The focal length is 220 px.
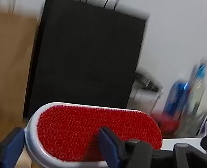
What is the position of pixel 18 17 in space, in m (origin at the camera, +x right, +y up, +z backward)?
(-0.199, 0.160, -0.485)

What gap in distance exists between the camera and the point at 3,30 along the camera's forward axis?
18.81 inches

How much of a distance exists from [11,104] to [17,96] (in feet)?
0.083

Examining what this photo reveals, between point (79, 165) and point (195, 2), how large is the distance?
2.541 ft

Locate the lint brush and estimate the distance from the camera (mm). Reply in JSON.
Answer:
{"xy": [94, 135], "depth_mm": 151}

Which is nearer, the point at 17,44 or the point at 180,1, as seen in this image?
the point at 17,44

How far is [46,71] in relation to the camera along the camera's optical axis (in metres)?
0.497

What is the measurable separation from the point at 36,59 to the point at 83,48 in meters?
0.113

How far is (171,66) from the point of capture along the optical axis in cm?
76.4

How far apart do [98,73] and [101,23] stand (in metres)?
0.121

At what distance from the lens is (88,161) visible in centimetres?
13.9

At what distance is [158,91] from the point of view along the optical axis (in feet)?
2.105

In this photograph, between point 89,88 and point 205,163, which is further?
point 89,88

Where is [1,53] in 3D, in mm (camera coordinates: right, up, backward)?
(-240, 72, -482)

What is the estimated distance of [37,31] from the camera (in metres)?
0.513

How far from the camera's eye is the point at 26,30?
494mm

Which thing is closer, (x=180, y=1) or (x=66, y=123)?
(x=66, y=123)

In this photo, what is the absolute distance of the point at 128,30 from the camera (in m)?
0.541

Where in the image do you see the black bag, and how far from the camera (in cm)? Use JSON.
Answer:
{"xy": [88, 57], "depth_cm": 52.3}
